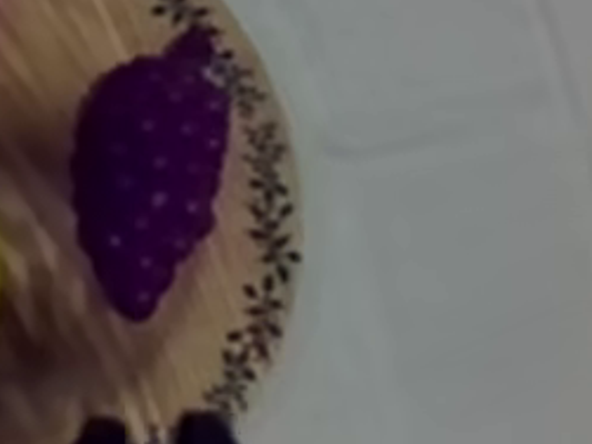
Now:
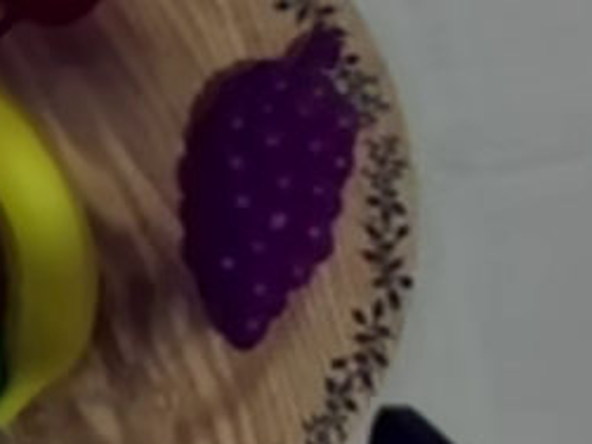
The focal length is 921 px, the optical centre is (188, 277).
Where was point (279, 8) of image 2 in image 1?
[156, 13]
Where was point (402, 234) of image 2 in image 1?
[286, 213]
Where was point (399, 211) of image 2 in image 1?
[282, 191]
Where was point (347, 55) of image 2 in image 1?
[222, 51]
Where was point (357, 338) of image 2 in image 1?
[250, 312]
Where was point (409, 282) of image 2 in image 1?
[296, 256]
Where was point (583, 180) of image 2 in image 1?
[467, 157]
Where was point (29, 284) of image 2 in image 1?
out of view
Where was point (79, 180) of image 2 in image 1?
out of view
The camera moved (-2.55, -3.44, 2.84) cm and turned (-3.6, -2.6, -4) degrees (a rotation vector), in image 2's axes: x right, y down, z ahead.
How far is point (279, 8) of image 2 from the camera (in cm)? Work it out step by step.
In image 1: (156, 13)
Lens distortion: too large to triangulate
Depth ≈ 38.2 cm
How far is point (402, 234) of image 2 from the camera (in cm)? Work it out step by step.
In image 1: (286, 213)
Lens distortion: small
Without the rotation = (286, 213) rotated by (3.6, 2.6, 4) degrees = (336, 163)
Parallax in y = 163 - 234 = -71 px
Pixels from centre = 163 - 277 = -114 px
Depth = (focal length · move down - pixels from centre · move ahead) / parallax = (921 · (-3.44) - (-114) · 2.84) / (-71) = (-3168.24 - (-323.76)) / (-71) = -2844.48 / (-71) = 40.1 cm
